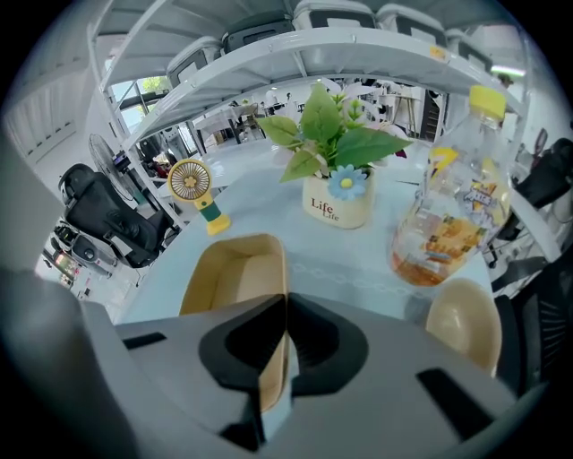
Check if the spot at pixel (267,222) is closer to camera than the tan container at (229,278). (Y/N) N
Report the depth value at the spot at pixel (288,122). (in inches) Its depth is about 4.7 in.
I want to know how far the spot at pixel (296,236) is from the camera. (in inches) Around 8.4 in.
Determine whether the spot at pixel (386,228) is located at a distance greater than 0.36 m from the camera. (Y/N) N
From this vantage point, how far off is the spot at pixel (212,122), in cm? It's roughly 142.5 cm from the lens.
